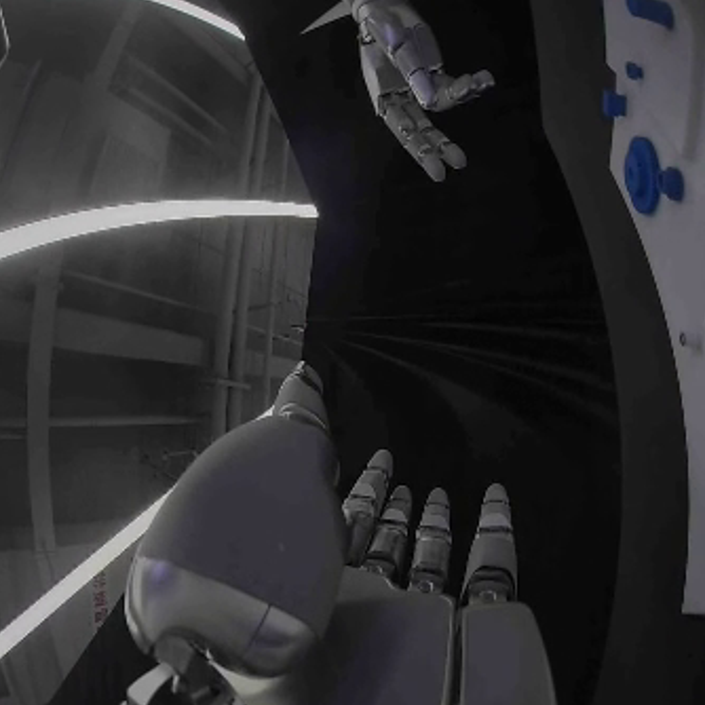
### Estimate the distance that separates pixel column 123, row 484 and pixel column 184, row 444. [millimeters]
592

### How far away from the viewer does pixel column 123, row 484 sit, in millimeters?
1671

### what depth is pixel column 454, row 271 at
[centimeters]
112.4

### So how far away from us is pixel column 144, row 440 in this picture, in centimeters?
184.1

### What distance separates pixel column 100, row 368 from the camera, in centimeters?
152.0

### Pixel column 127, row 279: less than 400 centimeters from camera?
yes

